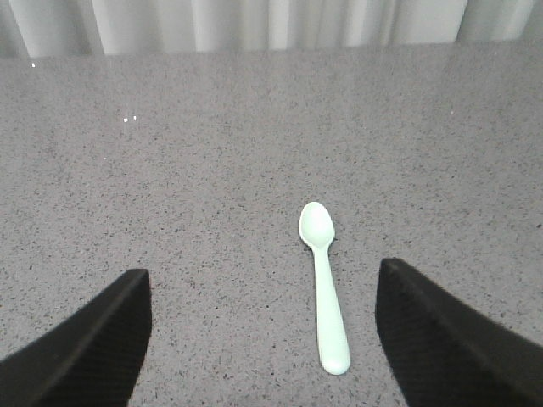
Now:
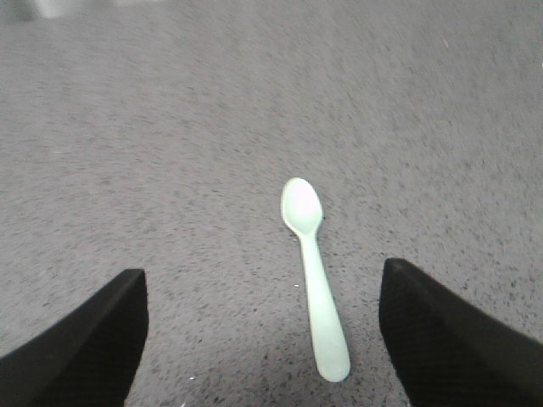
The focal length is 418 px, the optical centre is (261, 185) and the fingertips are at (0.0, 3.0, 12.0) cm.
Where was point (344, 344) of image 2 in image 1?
[346, 343]
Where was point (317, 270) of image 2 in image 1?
[327, 279]
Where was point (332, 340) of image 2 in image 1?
[335, 339]
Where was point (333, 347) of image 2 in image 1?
[335, 344]
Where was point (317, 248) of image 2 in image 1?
[328, 261]
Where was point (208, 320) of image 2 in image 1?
[225, 309]
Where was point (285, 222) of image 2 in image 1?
[301, 237]
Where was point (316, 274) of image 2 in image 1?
[326, 282]
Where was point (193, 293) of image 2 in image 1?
[214, 285]
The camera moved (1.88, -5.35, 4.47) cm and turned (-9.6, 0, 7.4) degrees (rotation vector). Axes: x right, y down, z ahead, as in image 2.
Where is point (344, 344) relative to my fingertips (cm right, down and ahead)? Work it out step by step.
Same point in image 1: (346, 343)
Lens distortion: small
Corrected for the turn = (346, 343) rotated by (9.6, 0, -7.4) degrees = (357, 256)
Shift in y = 256 - 344 = -88 px
Pixels from centre = 256 - 185 = 71 px
Depth = (focal length * move down - pixels from centre * move ahead) / shift = (418 * (-5.35) - 71 * 4.47) / (-88) = (-2236.3 - 317.37) / (-88) = -2553.67 / (-88) = 29.0 cm
Right of the camera = (x - centre x) * depth / focal length = (344 - 261) * 29.0 / 418 = 5.8 cm
Down from the camera = (y - centre y) * depth / focal length = (344 - 185) * 29.0 / 418 = 11.0 cm
From the fingertips = (right, down, depth) - fingertips = (5.8, 11.0, 29.0) - (0.0, 3.0, 12.0) = (5.8, 8.0, 17.0) cm
If I closed now, would that point be between the fingertips? no
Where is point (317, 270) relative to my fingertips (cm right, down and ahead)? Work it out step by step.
Same point in image 1: (327, 279)
Lens distortion: small
Corrected for the turn = (327, 279) rotated by (9.6, 0, -7.4) degrees = (332, 199)
Shift in y = 199 - 270 = -71 px
Pixels from centre = 199 - 185 = 14 px
Depth = (focal length * move down - pixels from centre * move ahead) / shift = (418 * (-5.35) - 14 * 4.47) / (-71) = (-2236.3 - 62.58) / (-71) = -2298.88 / (-71) = 32.4 cm
Right of the camera = (x - centre x) * depth / focal length = (317 - 261) * 32.4 / 418 = 4.3 cm
Down from the camera = (y - centre y) * depth / focal length = (270 - 185) * 32.4 / 418 = 6.6 cm
From the fingertips = (right, down, depth) - fingertips = (4.3, 6.6, 32.4) - (0.0, 3.0, 12.0) = (4.3, 3.6, 20.4) cm
If I closed now, would that point be between the fingertips? no
